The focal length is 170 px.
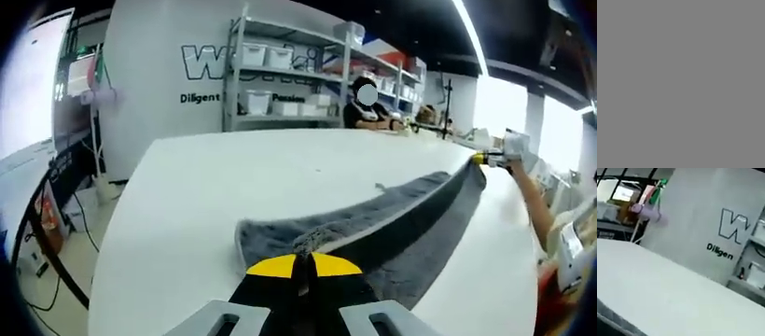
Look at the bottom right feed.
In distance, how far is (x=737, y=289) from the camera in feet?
7.949

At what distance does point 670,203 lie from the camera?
2921 millimetres

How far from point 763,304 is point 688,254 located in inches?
57.29

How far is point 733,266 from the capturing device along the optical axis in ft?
8.417

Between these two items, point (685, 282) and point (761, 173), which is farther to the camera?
point (761, 173)

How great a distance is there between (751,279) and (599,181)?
17.691ft

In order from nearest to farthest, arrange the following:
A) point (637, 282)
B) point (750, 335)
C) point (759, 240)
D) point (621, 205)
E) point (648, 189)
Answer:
point (750, 335)
point (637, 282)
point (759, 240)
point (621, 205)
point (648, 189)

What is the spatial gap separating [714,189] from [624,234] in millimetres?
1674

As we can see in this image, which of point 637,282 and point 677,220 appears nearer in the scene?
point 637,282

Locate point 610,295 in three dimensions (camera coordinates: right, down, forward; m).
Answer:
(-0.169, 0.090, 0.363)

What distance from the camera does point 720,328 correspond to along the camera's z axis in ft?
1.301

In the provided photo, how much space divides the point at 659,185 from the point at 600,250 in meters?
2.179

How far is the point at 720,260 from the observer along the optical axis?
8.736 ft

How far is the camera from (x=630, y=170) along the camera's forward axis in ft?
14.135

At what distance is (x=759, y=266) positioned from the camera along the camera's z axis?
199.5 centimetres

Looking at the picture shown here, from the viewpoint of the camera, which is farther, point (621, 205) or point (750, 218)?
point (621, 205)

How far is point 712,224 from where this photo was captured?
2.756 meters

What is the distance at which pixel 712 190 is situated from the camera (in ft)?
9.036

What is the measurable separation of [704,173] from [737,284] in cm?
199.3

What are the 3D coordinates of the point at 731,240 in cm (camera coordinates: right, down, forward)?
(78.5, -21.0, 262.4)

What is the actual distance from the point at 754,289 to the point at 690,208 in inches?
66.48

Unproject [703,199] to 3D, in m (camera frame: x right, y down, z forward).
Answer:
(0.343, -0.913, 2.785)

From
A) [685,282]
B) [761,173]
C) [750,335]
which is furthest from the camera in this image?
[761,173]
